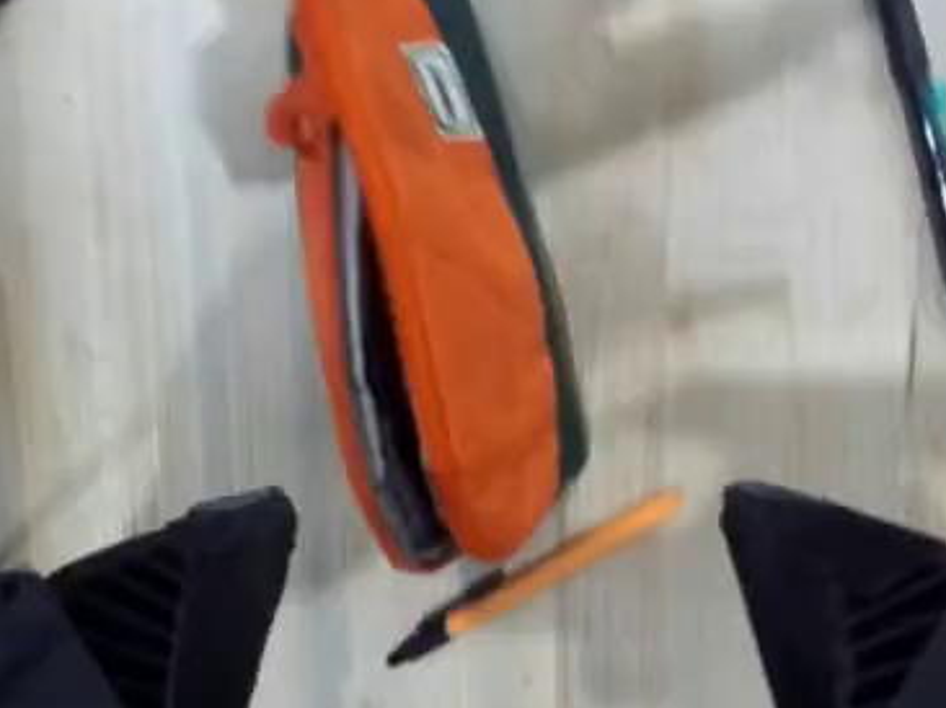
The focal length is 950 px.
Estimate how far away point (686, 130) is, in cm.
35.9
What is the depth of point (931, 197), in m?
0.338
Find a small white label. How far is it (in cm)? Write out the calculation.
Position in the image: (435, 76)
Edge pixels: (422, 42), (464, 137)
Size in the image = √((464 - 422)² + (137 - 42)²) = 104 px
Real size ≈ 3.7 cm
Distance = focal length · real size / size in the image = 950 · 3.7 / 104 = 33.8 cm
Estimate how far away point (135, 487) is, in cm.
43.8
